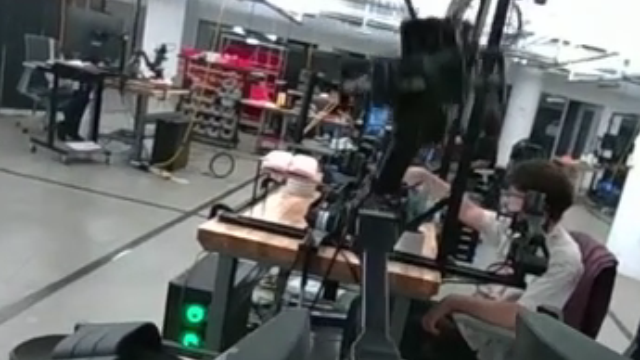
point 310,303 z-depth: 304 centimetres
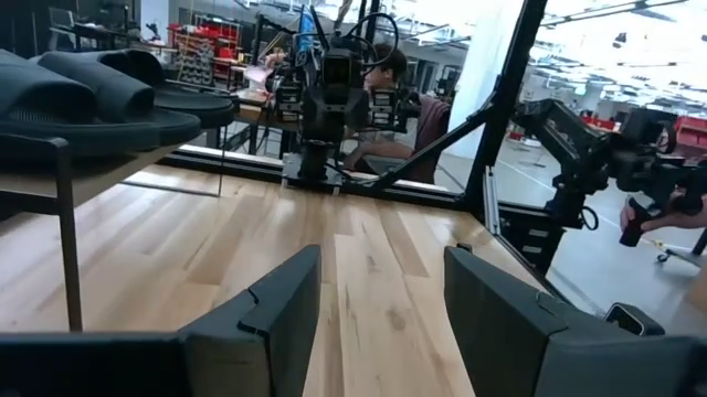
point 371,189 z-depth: 77 centimetres
